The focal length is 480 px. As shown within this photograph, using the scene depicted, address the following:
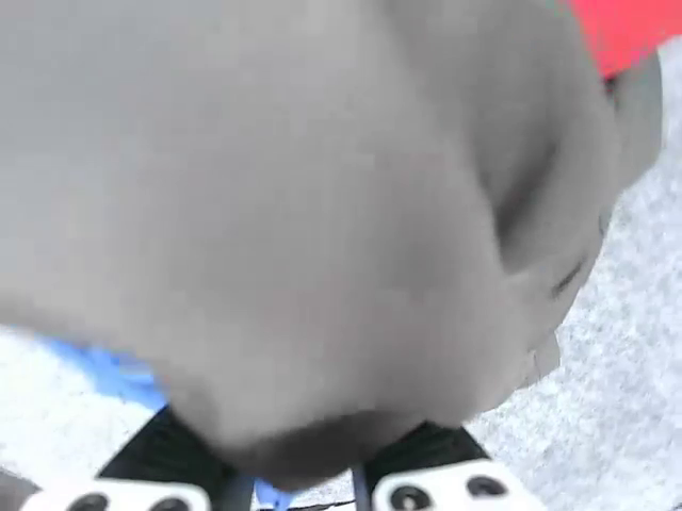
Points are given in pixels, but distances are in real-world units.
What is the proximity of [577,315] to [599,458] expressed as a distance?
10.3 centimetres

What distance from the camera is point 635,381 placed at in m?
0.228

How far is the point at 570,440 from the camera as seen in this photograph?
0.249 metres

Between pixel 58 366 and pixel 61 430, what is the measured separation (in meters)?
0.043

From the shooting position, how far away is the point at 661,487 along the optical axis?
0.273 meters

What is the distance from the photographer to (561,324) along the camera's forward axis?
0.208 m

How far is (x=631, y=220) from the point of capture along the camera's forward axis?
18.4cm

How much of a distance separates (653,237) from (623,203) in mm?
22

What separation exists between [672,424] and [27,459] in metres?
0.328

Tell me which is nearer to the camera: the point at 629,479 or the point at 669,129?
the point at 669,129

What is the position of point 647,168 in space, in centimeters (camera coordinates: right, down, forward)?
(11.3, -3.0, 17.3)

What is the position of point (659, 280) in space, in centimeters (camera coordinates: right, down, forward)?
(13.5, 1.2, 19.9)

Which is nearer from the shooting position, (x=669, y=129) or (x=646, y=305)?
(x=669, y=129)

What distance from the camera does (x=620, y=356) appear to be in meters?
0.220

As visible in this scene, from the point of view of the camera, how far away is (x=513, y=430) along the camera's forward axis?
0.245 meters

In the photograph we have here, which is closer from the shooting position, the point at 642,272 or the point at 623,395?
the point at 642,272

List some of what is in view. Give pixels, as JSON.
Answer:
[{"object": "dark shirt", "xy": [321, 213]}, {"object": "red shirt", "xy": [623, 32]}]

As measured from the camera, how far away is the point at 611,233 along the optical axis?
0.614ft
